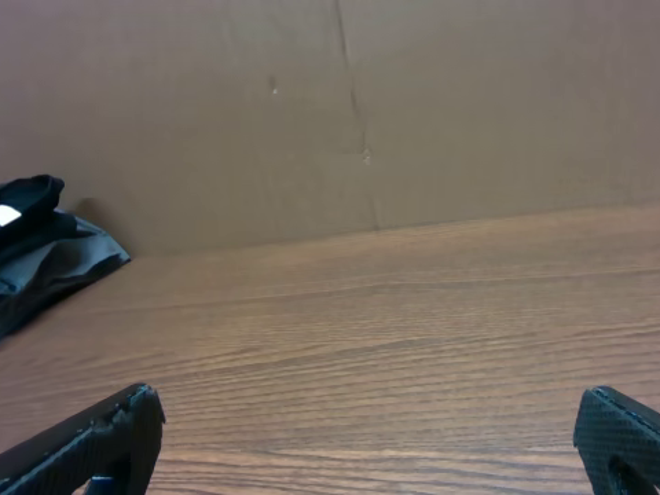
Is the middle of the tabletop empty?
Yes, the middle of the tabletop is empty.
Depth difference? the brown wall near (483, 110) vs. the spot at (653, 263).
11.9 cm.
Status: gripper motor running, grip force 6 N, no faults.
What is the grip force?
The grip force is 6 N.
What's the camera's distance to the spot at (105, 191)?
71.1 cm.
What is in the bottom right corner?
A black gripper finger
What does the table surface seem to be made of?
Wood or wood-look laminate
